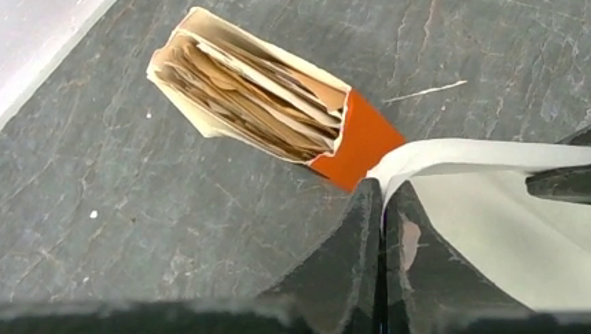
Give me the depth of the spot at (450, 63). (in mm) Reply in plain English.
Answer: Estimated at 454 millimeters.
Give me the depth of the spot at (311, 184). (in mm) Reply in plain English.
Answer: Estimated at 482 millimeters.
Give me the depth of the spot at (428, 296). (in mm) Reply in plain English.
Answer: Estimated at 78 millimeters.
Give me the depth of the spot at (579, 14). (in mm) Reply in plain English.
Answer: Estimated at 419 millimeters.
